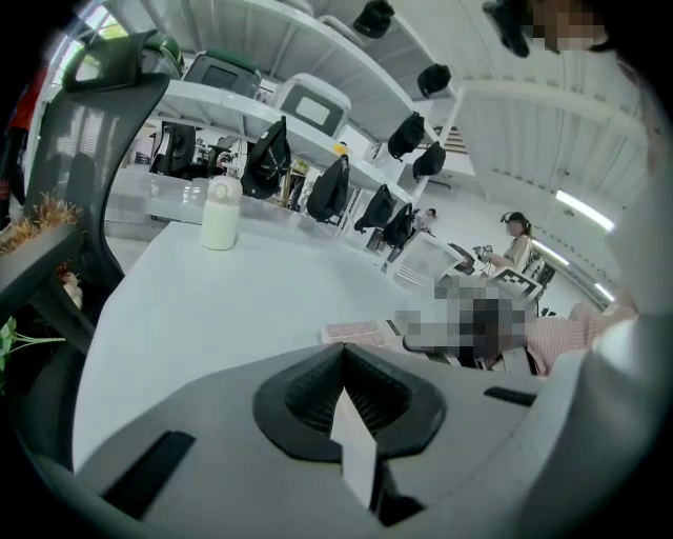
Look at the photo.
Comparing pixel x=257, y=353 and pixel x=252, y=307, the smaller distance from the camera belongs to pixel x=257, y=353.
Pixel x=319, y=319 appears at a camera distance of 23.4 cm.
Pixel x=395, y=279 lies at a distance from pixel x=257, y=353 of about 117.7 cm.
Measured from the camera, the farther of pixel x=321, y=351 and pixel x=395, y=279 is pixel x=395, y=279.
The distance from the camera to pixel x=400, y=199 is 86.6 cm.
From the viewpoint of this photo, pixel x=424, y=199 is 415.7 cm away.
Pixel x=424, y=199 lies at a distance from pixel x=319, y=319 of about 510.3 cm.
